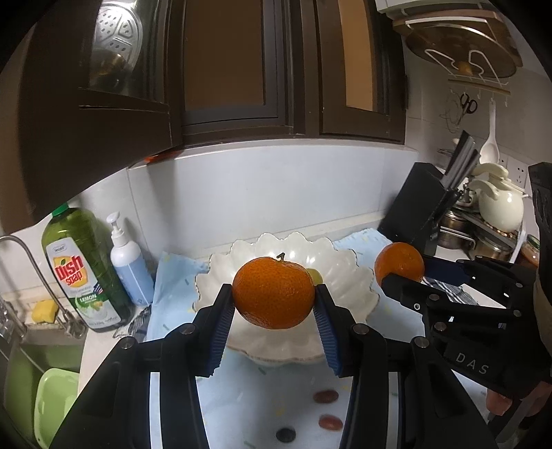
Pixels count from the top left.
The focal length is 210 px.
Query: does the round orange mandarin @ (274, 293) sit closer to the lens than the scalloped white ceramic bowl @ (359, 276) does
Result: yep
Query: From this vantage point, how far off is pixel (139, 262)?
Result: 31.1 cm
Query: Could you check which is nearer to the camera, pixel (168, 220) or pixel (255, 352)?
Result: pixel (255, 352)
